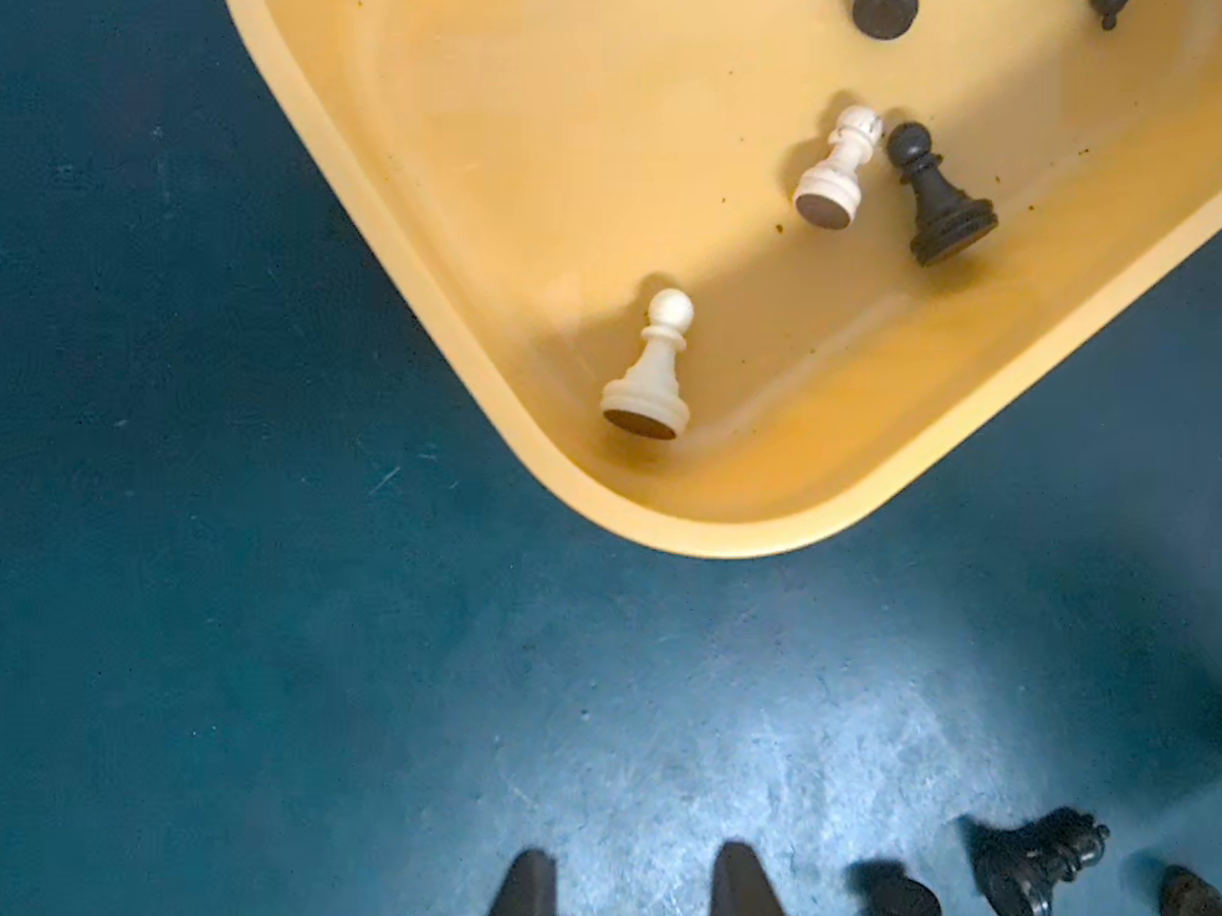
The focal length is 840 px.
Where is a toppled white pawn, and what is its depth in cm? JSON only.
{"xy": [645, 405], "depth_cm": 19.2}
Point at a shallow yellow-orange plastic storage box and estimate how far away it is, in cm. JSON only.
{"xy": [562, 136], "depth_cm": 20.2}
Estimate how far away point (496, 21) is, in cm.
20.0
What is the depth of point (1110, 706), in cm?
22.5
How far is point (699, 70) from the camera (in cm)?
20.7
